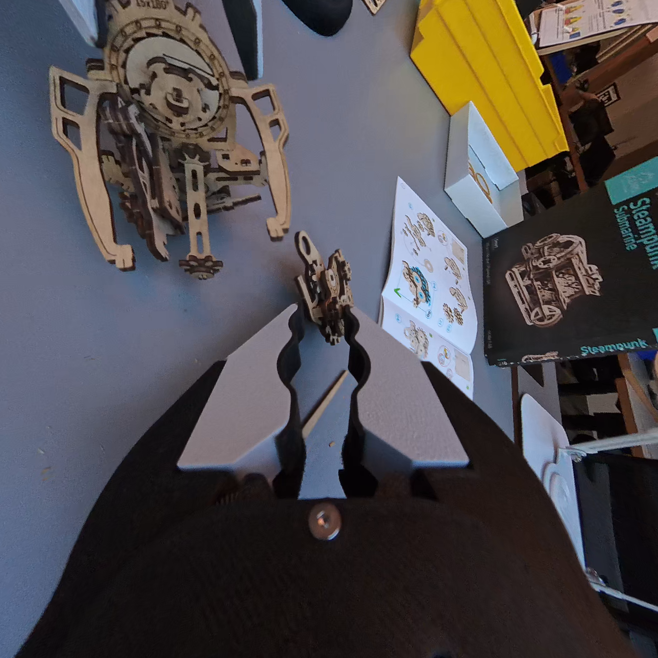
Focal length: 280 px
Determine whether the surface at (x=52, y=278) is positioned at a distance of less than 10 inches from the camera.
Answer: yes
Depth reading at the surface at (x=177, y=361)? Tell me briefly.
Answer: 5 inches.
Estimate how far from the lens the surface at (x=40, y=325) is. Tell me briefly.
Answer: Approximately 4 inches.
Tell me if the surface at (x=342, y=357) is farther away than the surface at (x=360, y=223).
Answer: no
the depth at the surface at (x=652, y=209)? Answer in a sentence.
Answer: The depth is 10 inches.
